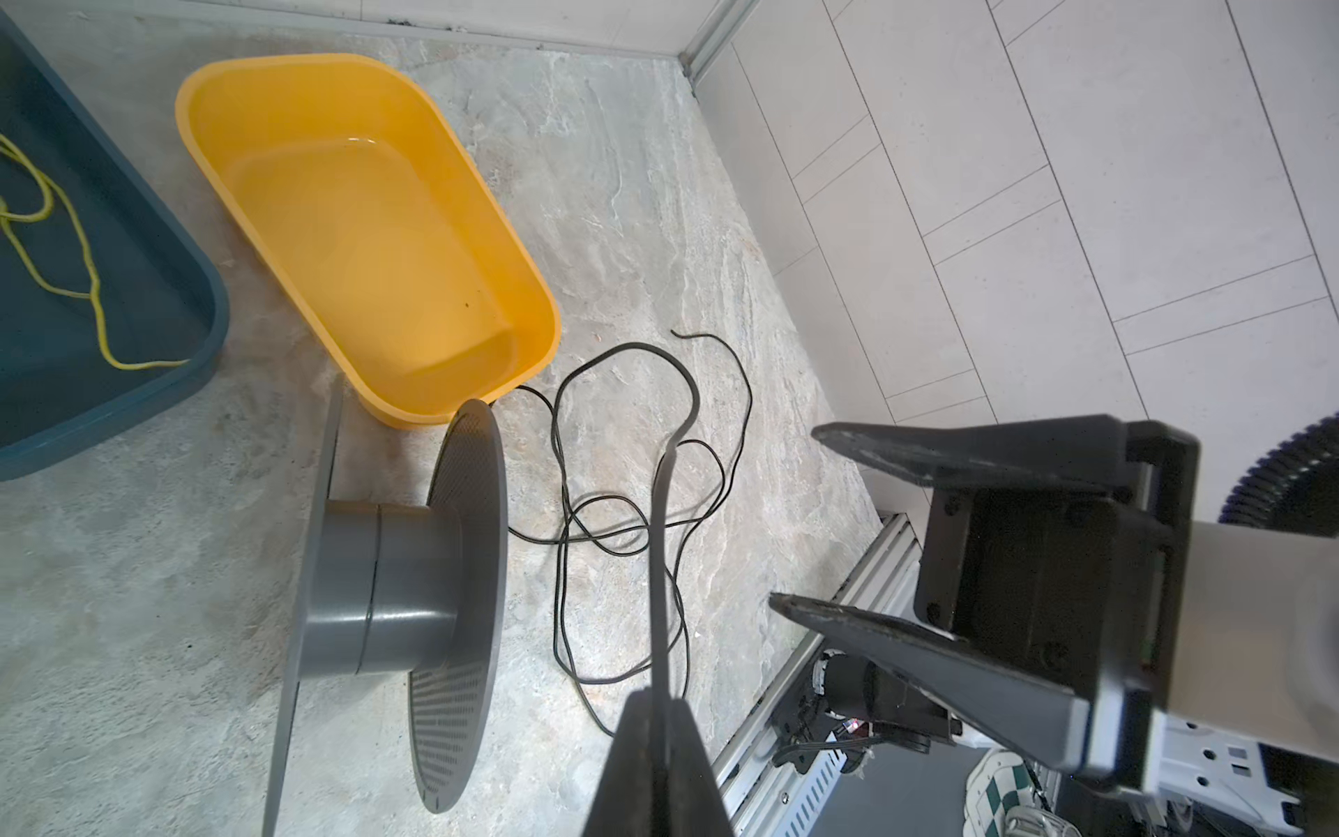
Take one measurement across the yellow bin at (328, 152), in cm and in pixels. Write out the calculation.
Physical span ~ 16.3 cm
Edge pixels: (280, 280), (467, 154)
Apparent span = sqrt((467 - 280)**2 + (280 - 154)**2) = 225 px
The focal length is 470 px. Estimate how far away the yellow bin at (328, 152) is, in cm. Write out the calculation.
Depth = focal length * physical span / apparent span = 470 * 16.3 / 225 = 34.0 cm
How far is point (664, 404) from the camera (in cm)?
51.7
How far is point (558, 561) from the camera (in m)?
0.410
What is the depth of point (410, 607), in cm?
21.8
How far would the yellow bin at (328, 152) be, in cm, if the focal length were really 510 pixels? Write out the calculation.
Depth = focal length * physical span / apparent span = 510 * 16.3 / 225 = 36.9 cm
